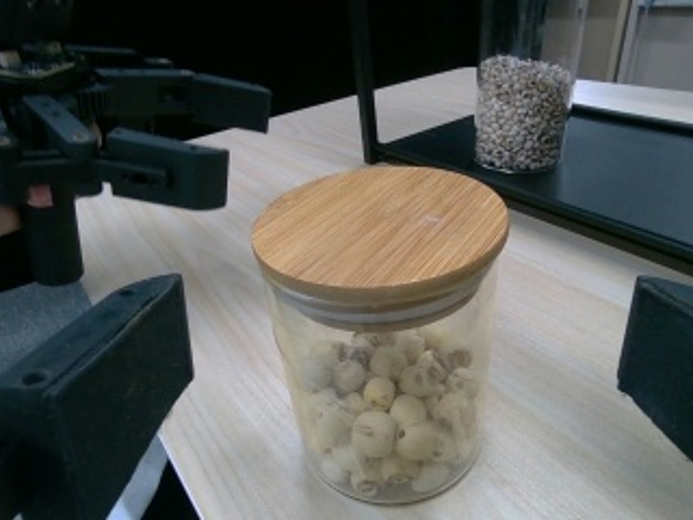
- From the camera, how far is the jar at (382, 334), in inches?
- 4 in
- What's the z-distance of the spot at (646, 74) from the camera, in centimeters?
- 152 cm
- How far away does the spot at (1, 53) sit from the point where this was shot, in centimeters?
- 21 cm
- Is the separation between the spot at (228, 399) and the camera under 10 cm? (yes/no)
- no
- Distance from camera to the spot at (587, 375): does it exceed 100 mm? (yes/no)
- yes
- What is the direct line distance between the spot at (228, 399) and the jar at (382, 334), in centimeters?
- 11 cm
